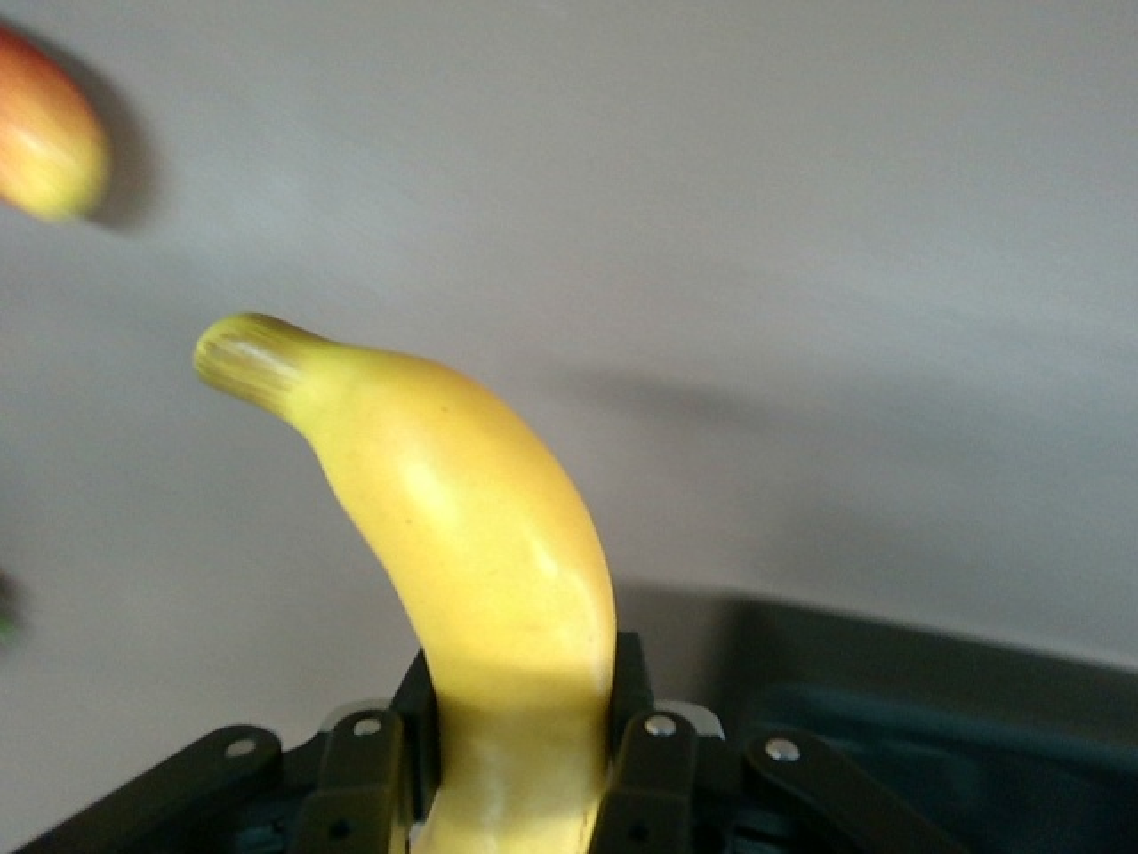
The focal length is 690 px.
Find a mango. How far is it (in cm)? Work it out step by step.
Position in the image: (45, 125)
Opposite edges: (56, 63), (56, 219)
Apparent size = 219 - 63 = 156 px
Actual size ≈ 6.0 cm
Distance from the camera = focal length * actual size / apparent size = 690 * 6.0 / 156 = 26.5 cm
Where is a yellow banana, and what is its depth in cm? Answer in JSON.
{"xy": [466, 534], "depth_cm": 12.4}
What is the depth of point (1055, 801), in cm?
34.1
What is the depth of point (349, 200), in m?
0.303
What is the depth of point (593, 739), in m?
0.131
